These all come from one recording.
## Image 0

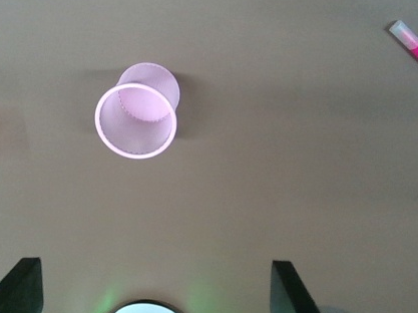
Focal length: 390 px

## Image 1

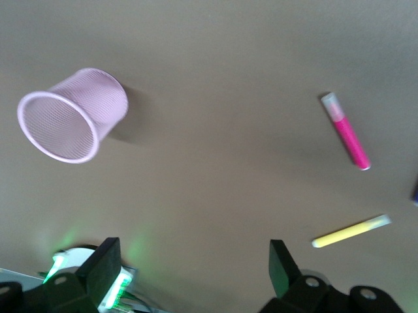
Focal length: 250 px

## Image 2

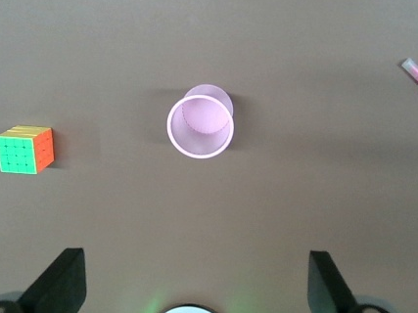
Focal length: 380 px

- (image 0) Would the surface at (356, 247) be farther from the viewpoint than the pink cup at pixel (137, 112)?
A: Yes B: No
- A
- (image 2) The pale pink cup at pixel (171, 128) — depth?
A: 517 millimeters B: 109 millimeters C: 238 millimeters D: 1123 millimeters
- A
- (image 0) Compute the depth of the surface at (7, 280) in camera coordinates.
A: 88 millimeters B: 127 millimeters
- B
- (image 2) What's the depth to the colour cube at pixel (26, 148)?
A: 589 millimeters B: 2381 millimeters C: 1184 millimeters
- A
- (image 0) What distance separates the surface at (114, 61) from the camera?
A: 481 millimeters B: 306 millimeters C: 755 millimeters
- A
